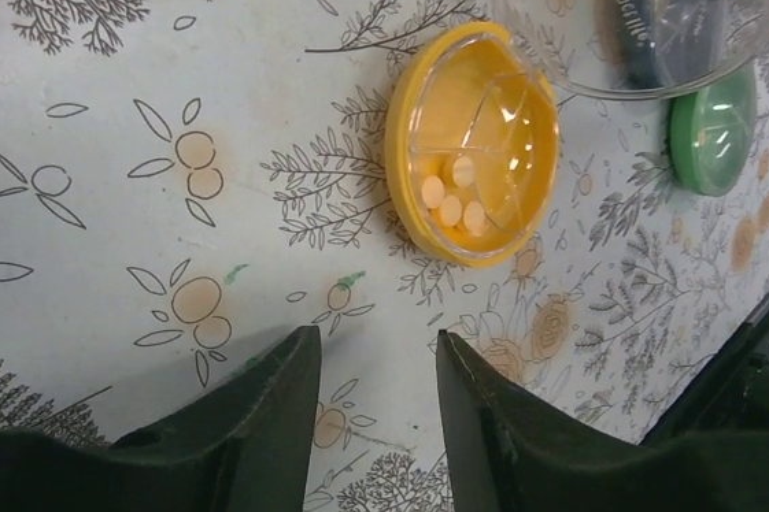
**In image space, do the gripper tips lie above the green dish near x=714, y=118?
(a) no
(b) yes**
a

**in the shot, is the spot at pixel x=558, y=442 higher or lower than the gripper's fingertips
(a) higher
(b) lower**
b

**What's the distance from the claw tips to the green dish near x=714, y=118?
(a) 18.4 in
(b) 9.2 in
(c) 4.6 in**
b

